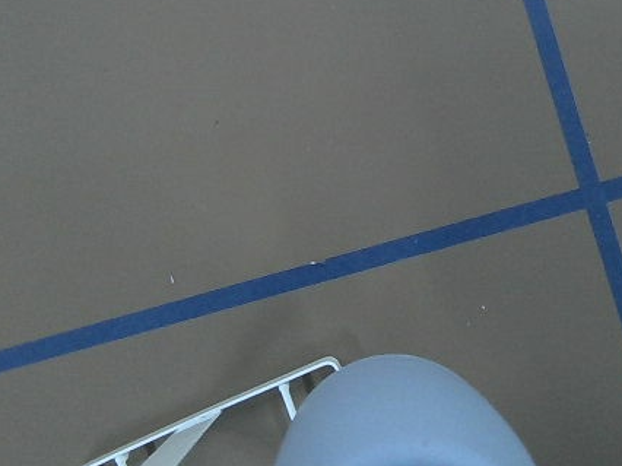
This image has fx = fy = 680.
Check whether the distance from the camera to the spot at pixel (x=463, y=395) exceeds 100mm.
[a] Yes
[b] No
a
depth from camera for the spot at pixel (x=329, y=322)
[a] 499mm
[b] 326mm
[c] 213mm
b
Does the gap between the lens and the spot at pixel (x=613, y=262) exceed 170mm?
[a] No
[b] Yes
b
